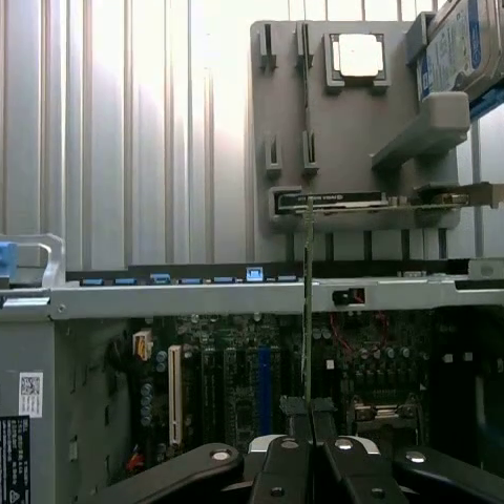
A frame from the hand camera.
The span of the square silver processor from edge to edge is 2.0 in.
In this image, the depth of the square silver processor is roughly 16.0 in.
